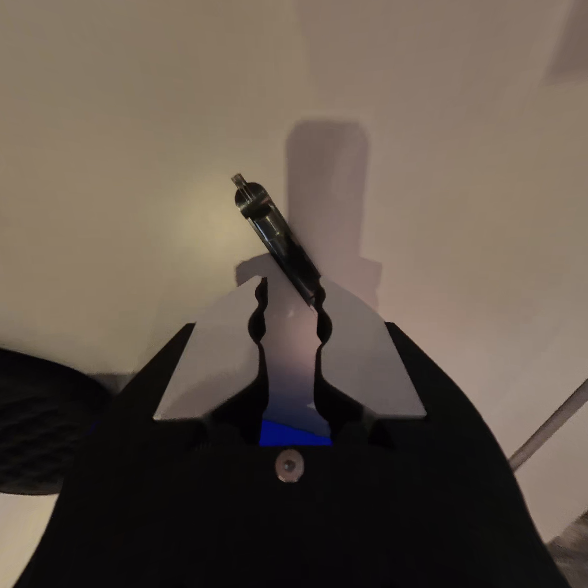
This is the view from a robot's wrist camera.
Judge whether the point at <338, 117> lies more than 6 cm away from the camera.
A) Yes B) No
A) Yes
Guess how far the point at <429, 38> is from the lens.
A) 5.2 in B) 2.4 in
A) 5.2 in
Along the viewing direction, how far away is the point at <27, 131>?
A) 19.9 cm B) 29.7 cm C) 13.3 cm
C) 13.3 cm
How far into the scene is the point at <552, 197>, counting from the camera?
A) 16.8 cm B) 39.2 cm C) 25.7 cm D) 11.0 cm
A) 16.8 cm
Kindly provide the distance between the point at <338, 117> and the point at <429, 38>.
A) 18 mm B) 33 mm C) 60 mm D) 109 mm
C) 60 mm
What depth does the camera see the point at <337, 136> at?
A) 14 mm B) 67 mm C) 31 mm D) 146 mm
D) 146 mm
